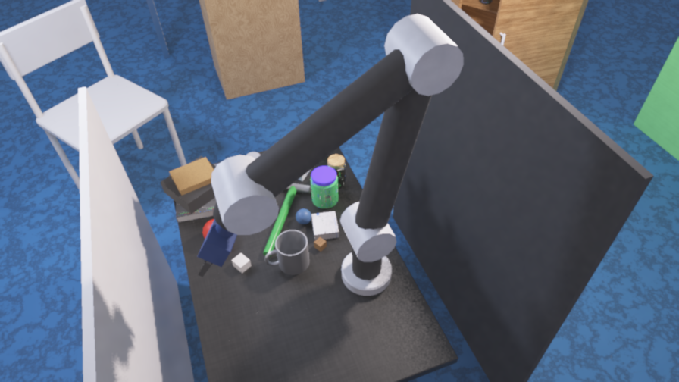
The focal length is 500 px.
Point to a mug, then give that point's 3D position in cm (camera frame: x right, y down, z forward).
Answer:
(291,246), at (-14.2, 16.5, 147.5)

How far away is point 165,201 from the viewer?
248.0cm

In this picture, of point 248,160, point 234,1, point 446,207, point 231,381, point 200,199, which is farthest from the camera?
point 234,1

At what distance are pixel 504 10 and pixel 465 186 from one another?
3.174 ft

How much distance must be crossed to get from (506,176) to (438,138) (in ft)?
1.244

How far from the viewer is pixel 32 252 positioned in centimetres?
228.0

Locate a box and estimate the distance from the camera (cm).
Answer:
[325, 225], 151.8 cm

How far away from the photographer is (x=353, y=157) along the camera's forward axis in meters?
2.676

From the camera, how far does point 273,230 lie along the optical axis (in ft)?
4.969

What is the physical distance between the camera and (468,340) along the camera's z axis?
1.912 metres

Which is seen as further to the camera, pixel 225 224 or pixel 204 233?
pixel 204 233

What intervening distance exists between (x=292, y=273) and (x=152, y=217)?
125.4 centimetres

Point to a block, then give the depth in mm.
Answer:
(241,263), 1428 mm

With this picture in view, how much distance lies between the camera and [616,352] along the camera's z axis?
1894mm

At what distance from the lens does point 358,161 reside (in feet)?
8.698

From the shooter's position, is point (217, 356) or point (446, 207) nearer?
point (217, 356)

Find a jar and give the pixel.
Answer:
(324,187)

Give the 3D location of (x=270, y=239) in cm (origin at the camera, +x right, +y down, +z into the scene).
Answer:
(-20.5, 14.6, 148.7)

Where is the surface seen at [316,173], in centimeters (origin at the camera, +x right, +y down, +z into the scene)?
(-7.2, -5.3, 154.4)

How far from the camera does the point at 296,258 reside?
1.375m

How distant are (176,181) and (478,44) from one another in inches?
38.58
